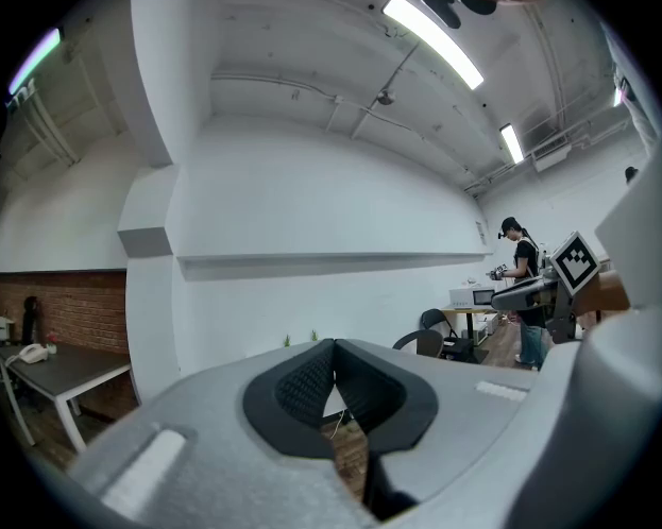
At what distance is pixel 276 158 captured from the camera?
4.343ft

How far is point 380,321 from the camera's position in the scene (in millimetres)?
1519

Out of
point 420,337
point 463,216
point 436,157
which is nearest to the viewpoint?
point 420,337

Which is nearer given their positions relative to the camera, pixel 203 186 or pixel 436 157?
pixel 203 186

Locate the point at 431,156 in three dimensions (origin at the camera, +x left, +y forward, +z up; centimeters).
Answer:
(-177.6, 221.7, 190.4)

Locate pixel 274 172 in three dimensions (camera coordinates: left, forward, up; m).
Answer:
(0.508, 1.282, 0.826)

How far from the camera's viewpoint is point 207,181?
40.96 inches

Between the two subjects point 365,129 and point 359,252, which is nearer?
point 359,252

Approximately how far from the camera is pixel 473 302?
1.502 m

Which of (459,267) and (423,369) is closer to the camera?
(423,369)

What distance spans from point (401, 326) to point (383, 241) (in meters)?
0.944

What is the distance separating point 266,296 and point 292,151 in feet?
4.701

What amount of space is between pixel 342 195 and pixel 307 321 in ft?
3.951

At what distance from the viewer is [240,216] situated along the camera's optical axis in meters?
1.095

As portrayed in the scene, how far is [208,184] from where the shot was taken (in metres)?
1.040

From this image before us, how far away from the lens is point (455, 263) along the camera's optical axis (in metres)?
2.312

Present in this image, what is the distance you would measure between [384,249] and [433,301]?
3.626ft

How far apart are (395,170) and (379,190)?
649 millimetres

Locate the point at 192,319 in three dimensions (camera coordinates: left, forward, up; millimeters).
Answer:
(1026, 948, -410)

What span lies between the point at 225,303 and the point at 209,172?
109.8 cm

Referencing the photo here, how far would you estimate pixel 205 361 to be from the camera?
2.978ft

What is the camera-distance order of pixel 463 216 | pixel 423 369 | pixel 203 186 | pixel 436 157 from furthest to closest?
pixel 463 216
pixel 436 157
pixel 203 186
pixel 423 369

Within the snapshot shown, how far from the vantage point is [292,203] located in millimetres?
1278
